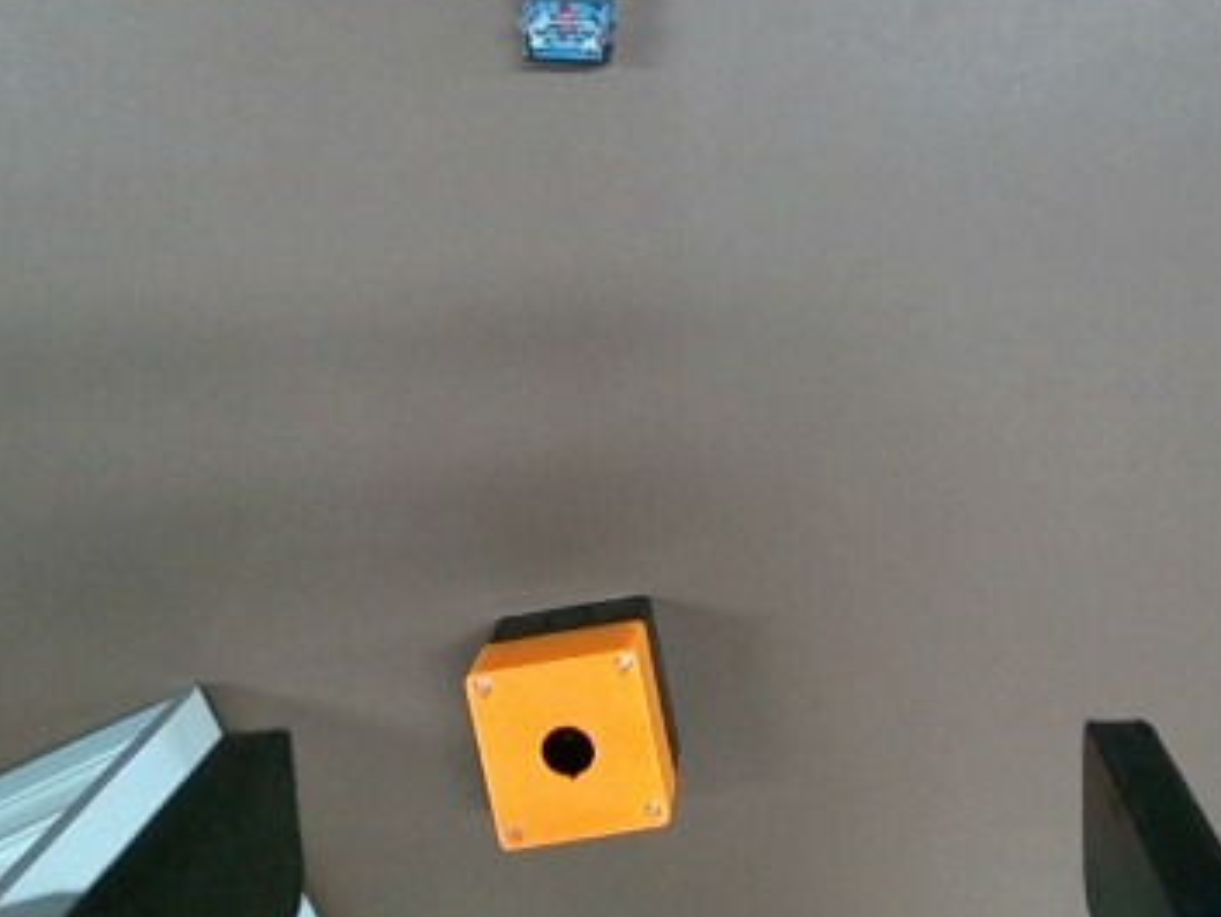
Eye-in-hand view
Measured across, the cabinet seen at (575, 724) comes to 8 cm.
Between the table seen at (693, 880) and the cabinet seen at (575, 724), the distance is 13 cm.
